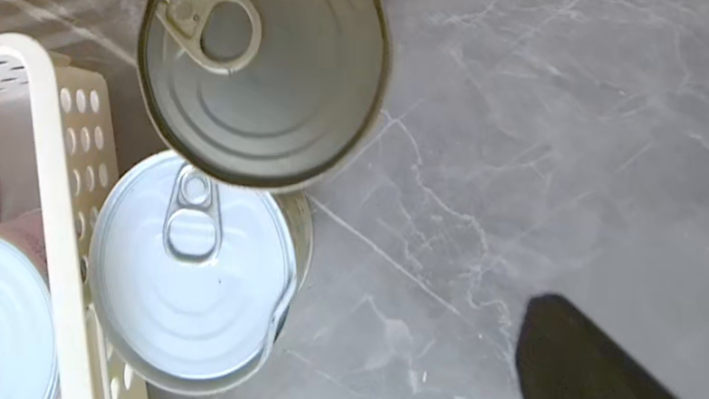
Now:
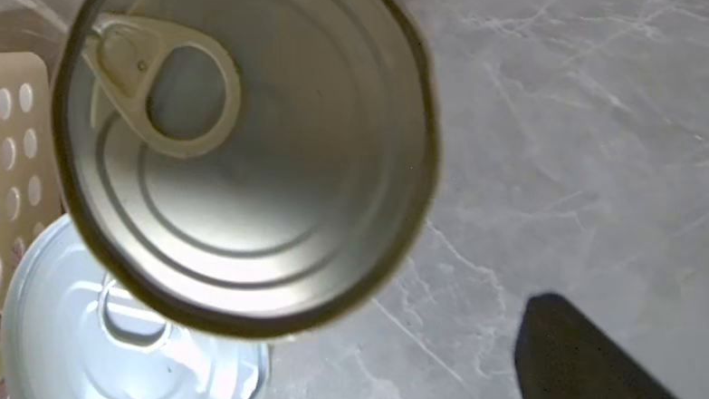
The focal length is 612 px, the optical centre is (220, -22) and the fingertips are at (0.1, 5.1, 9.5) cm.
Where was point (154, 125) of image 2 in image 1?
[206, 54]
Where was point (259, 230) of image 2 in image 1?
[276, 118]
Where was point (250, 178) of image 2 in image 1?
[270, 82]
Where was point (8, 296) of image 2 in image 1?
[93, 239]
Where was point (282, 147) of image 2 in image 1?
[290, 61]
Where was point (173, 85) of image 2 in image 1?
[217, 28]
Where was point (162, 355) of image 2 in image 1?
[214, 269]
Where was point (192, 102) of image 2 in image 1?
[230, 37]
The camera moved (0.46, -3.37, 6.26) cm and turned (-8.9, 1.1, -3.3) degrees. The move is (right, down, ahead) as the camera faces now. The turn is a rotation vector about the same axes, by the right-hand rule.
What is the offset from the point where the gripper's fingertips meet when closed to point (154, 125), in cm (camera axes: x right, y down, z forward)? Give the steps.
Match in image 1: (206, 54)
Lens distortion: small
With the camera's turn undone = (206, 54) rotated by (8.9, -1.1, 3.3) degrees = (193, -43)
Shift in y = -43 − 125 = -168 px
Pixels from centre = -43 − (-22) = -21 px
Depth = (focal length × move down − pixels from centre × move ahead) ÷ shift = (612 × (-3.37) − (-21) × 6.26) ÷ (-168) = (-2062.44 − (-131.46)) ÷ (-168) = -1930.98 ÷ (-168) = 11.5 cm
Right of the camera ≈ -1.2 cm
Down from the camera ≈ 2.6 cm
From the fingertips = (right, down, depth) − fingertips = (-1.2, 2.6, 11.5) − (0.1, 5.1, 9.5) = (-1.3, -2.5, 2.0) cm
Would the fingertips close on that exact spot? no
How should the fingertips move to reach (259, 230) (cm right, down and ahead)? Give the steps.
Match in image 1: (276, 118)
Lens distortion: small
With the camera's turn undone = (276, 118) rotated by (8.9, -1.1, 3.3) degrees = (258, 23)
Shift in y = 23 − 230 = -207 px
Pixels from centre = 23 − (-22) = 45 px
Depth = (focal length × move down − pixels from centre × move ahead) ÷ shift = (612 × (-3.37) − 45 × 6.26) ÷ (-207) = (-2062.44 − 281.7) ÷ (-207) = -2344.14 ÷ (-207) = 11.3 cm
Right of the camera ≈ 0.7 cm
Down from the camera ≈ 4.3 cm
From the fingertips = (right, down, depth) − fingertips = (0.7, 4.3, 11.3) − (0.1, 5.1, 9.5) = (0.6, -0.8, 1.8) cm
Would the fingertips close on that exact spot? no
